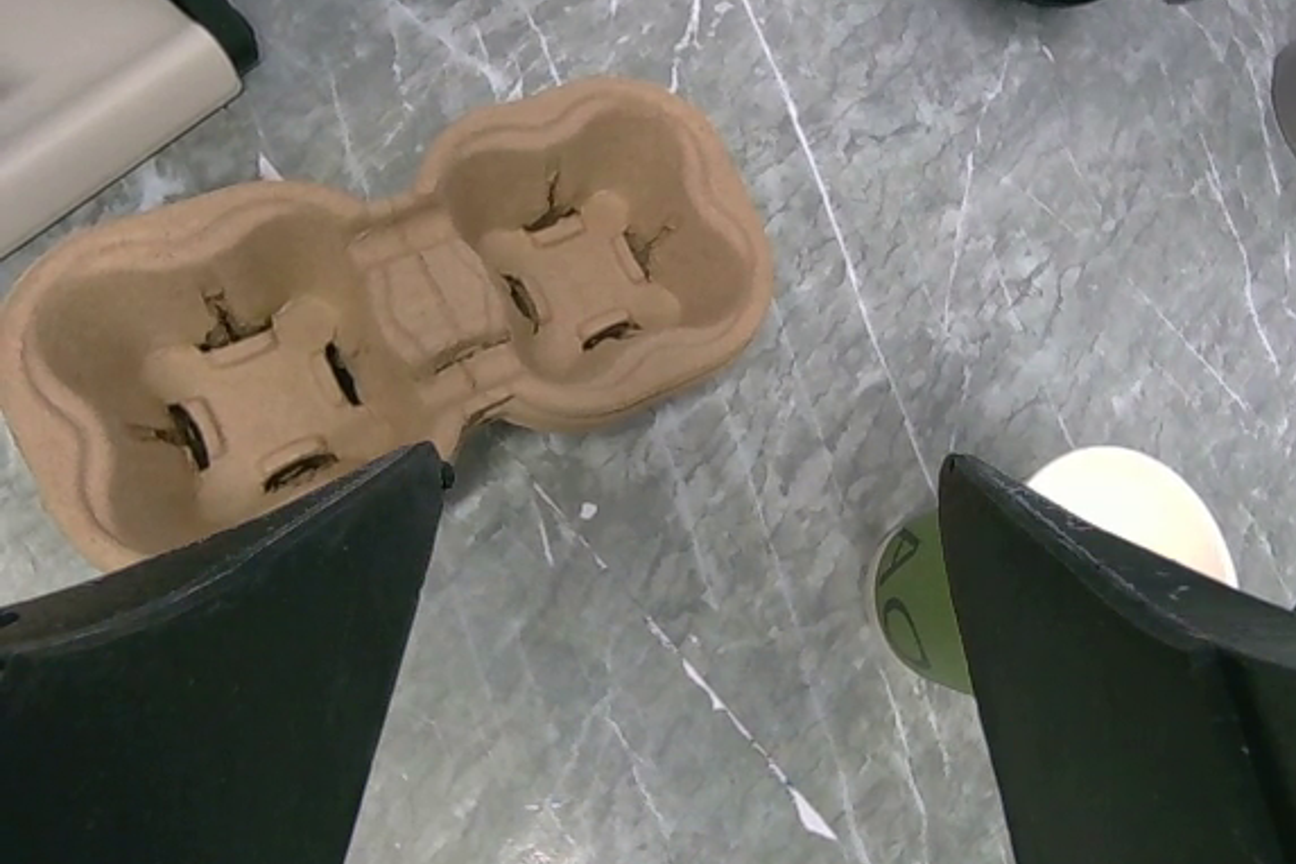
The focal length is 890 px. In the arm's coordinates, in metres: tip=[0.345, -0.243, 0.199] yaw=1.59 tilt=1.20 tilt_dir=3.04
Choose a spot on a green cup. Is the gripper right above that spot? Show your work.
Green cup: pixel (912, 607)
Spot straight below the gripper: (549, 559)
Error right in the image ≈ 0.119 m
Error up in the image ≈ -0.015 m
Image right, in the arm's axes = (cos(yaw), sin(yaw)) = (cos(1.59), sin(1.59)) = (-0.019, 1.000)
Image up, in the arm's axes = (-sin(yaw), cos(yaw)) = (-1.000, -0.019)
Move = error right · image right + error up · image up = 0.119 · (-0.019, 1.000) + (-0.015) · (-1.000, -0.019) = (0.013, 0.119) m
Target = tip + move = (0.345, -0.243) + (0.013, 0.119) = (0.358, -0.124) m
Distance to move = √(0.013² + 0.119²) = 0.120 m
Lined up (within 0.02 m)? 0.120 ≥ 0.02, so no
